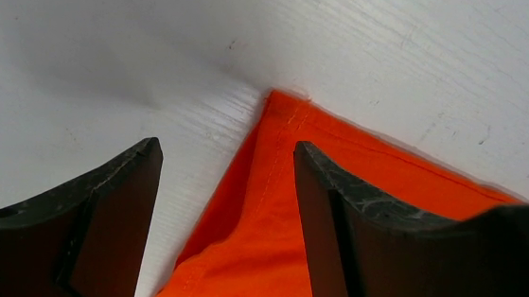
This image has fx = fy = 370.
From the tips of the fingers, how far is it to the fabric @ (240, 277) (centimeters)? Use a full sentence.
Distance from the claw tips to the fabric @ (240, 277) is estimated at 11.3 cm.
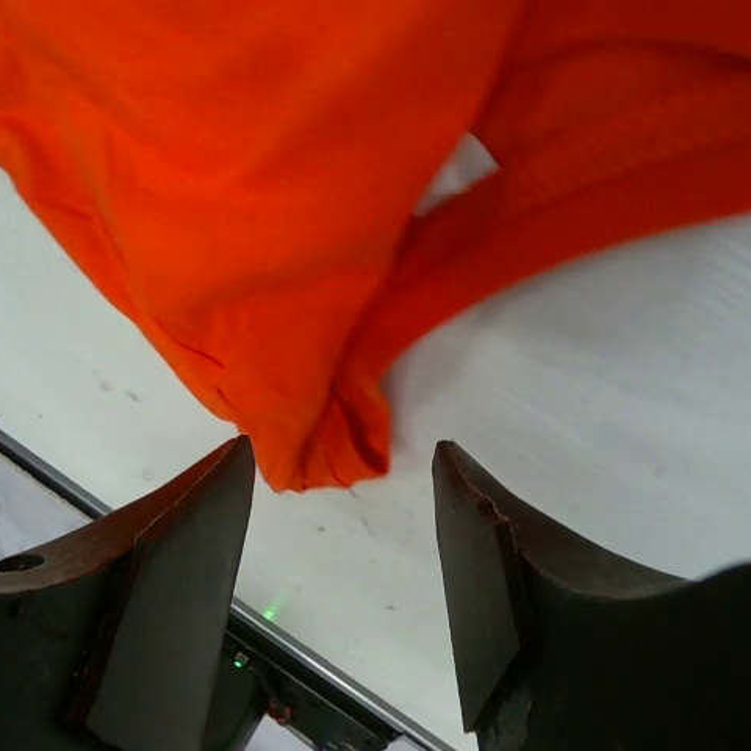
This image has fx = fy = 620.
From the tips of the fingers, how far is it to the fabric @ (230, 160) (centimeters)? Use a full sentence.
Distance from the claw tips to the fabric @ (230, 160) is estimated at 7.9 cm.
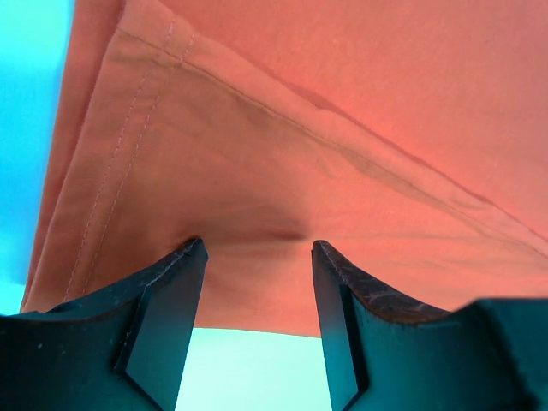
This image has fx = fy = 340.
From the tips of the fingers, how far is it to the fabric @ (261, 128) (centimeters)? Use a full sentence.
Distance from the claw tips to the fabric @ (261, 128) is estimated at 5.1 cm.
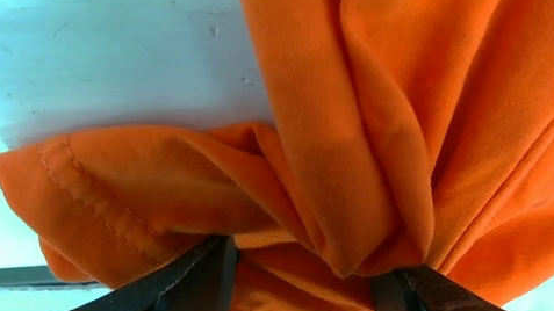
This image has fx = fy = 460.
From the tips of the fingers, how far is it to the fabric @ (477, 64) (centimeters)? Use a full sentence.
Distance from the claw tips to the fabric @ (477, 64) is estimated at 7.7 cm.
